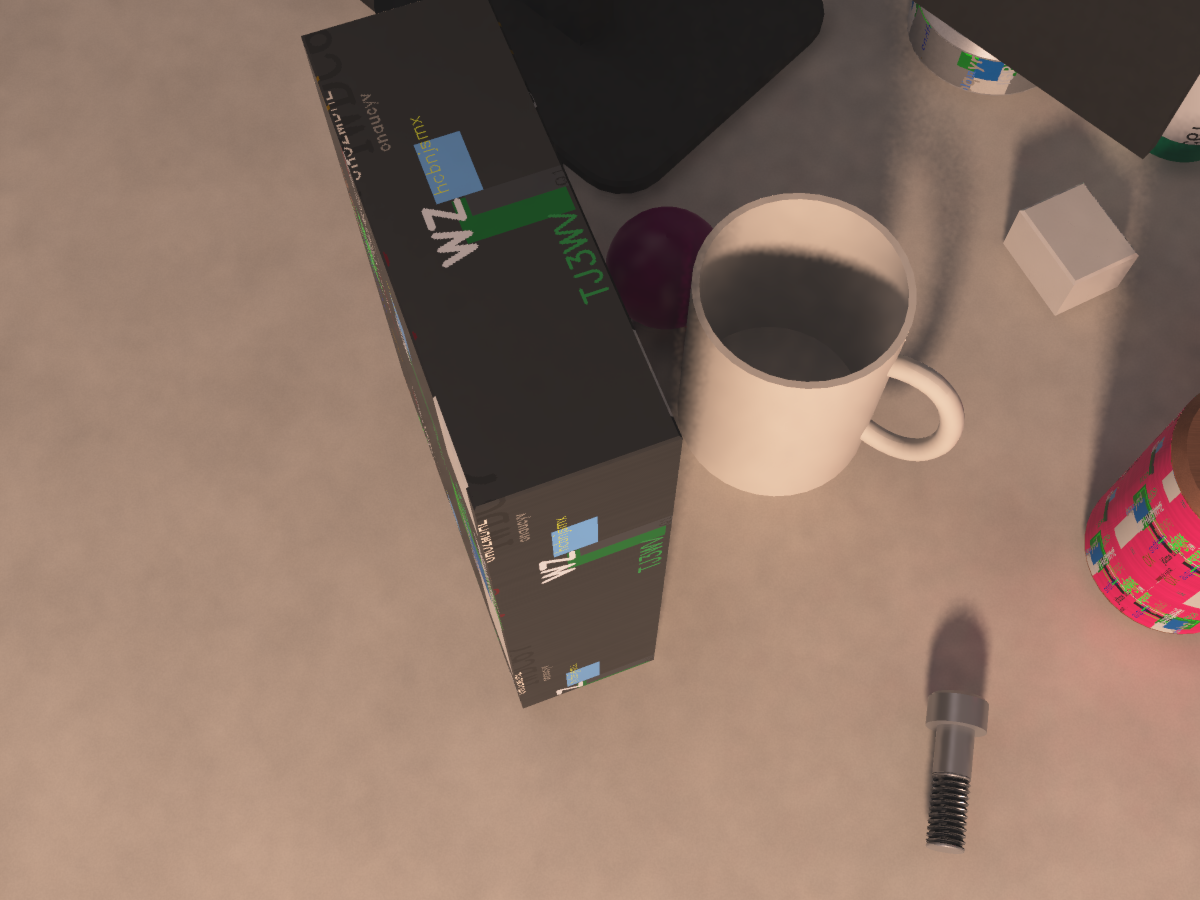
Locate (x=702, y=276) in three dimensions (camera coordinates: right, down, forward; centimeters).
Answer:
(4.2, -7.1, 55.7)

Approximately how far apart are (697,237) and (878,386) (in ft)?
0.386

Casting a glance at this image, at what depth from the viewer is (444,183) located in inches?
15.90

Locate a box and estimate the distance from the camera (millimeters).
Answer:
(507, 337), 383 millimeters

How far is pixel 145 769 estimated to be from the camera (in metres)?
0.573

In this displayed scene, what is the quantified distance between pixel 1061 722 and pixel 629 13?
1.357 ft

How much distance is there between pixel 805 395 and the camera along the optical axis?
0.523 metres

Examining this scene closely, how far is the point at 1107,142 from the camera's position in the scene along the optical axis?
697mm

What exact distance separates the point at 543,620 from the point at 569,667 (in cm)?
7.7

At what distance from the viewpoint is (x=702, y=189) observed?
68.6cm

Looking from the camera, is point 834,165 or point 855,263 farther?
point 834,165

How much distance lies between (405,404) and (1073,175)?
0.354 meters

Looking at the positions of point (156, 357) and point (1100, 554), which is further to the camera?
point (156, 357)

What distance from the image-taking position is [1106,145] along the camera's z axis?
696mm

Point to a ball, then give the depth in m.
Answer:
[657,264], 0.607 m

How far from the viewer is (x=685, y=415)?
612 mm

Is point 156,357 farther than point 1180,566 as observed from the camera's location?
Yes

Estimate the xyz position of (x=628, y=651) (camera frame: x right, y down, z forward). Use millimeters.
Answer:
(12, 83, 560)

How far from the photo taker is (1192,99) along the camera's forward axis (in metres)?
0.651
